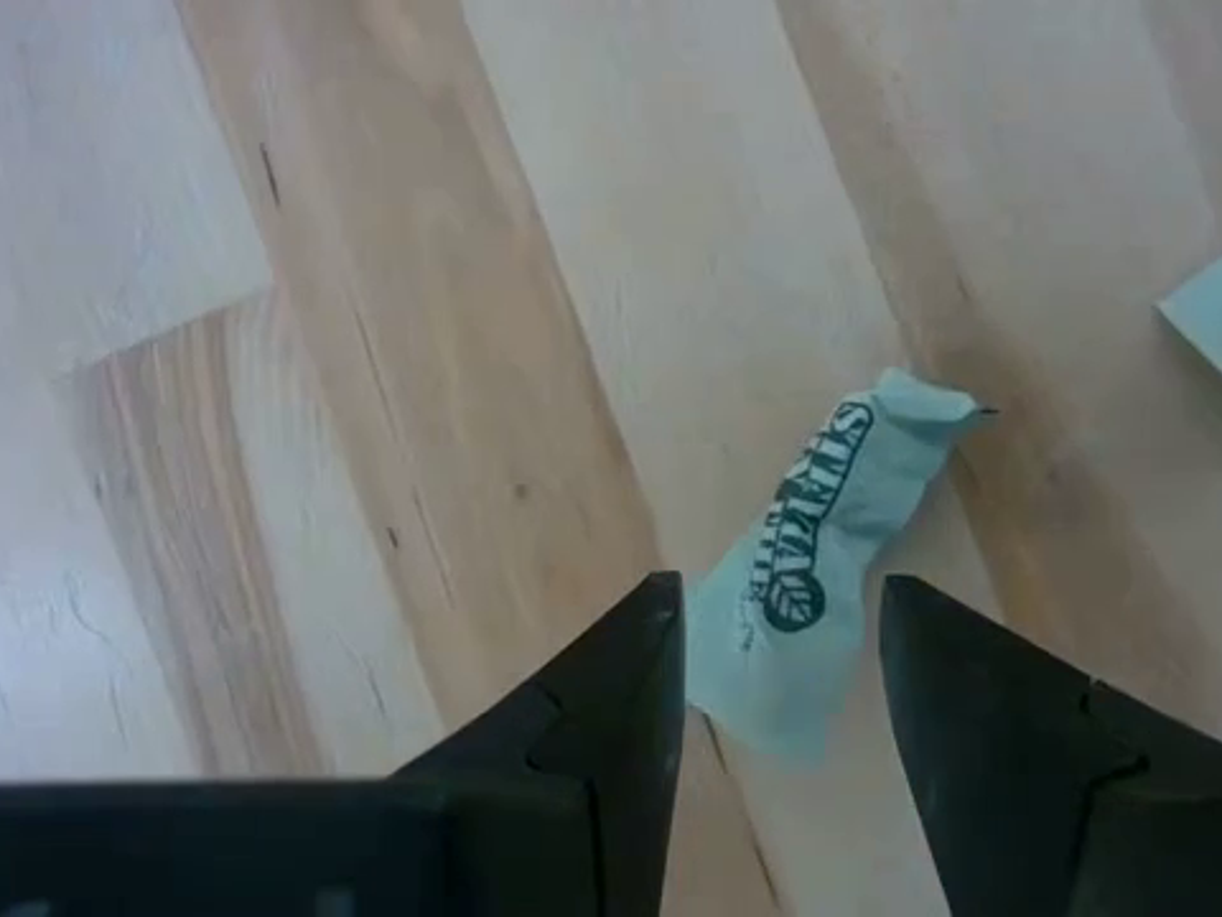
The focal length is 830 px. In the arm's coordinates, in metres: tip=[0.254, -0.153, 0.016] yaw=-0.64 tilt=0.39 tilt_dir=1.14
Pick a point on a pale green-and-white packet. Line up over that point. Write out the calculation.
Pale green-and-white packet: pixel (818, 551)
Going straight down, the gripper lands at: (785, 611)
Gap right in the picture ≈ 0.004 m
Gap up in the picture ≈ 0.008 m
Picture right, in the arm's axes = (cos(yaw), sin(yaw)) = (cos(-0.64), sin(-0.64)) = (0.802, -0.597)
Picture up, in the arm's axes = (-sin(yaw), cos(yaw)) = (0.597, 0.802)
Move = gap right × picture right + gap up × picture up = 0.004 × (0.802, -0.597) + 0.008 × (0.597, 0.802) = (0.008, 0.004) m
Target = tip + move = (0.254, -0.153) + (0.008, 0.004) = (0.262, -0.149) m
Distance to move = √(0.008² + 0.004²) = 0.009 m
Lined up already (within 0.02 m)? 0.009 < 0.02, so yes
